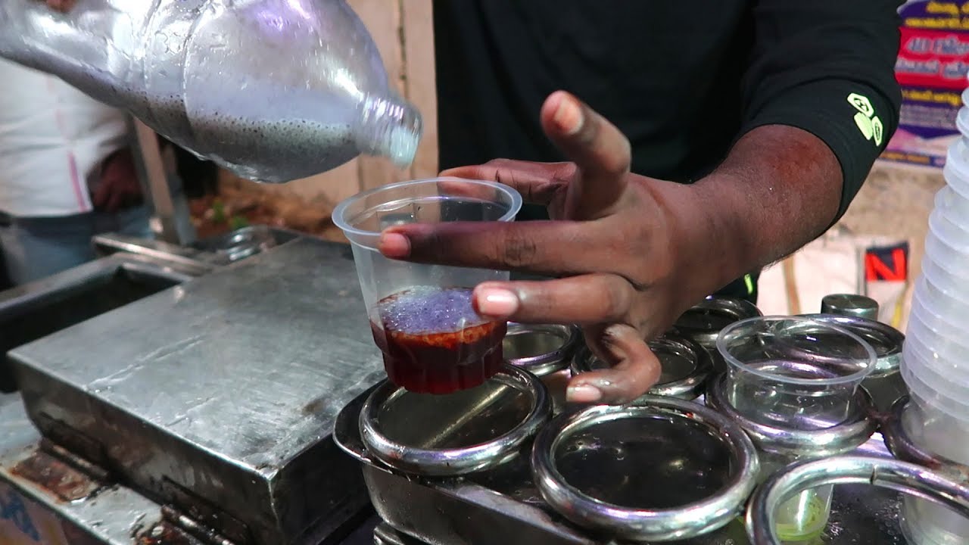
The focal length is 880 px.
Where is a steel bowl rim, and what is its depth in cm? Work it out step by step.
Location: (646, 518)
Endpoints: (533, 469), (754, 481)
Size in the image = sqrt((754 - 533)**2 + (481 - 469)**2) = 221 px
True size ~ 8.0 cm
Distance from the camera = focal length * true size / size in the image = 880 * 8.0 / 221 = 31.9 cm
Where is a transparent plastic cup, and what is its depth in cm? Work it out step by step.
Location: (795, 393)
Endpoints: (787, 316), (810, 539)
Size in the image = sqrt((810 - 787)**2 + (539 - 316)**2) = 224 px
True size ~ 9.7 cm
Distance from the camera = focal length * true size / size in the image = 880 * 9.7 / 224 = 38.1 cm
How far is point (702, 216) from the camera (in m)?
0.369
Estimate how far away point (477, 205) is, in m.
0.397
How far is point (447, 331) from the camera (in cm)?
35.1
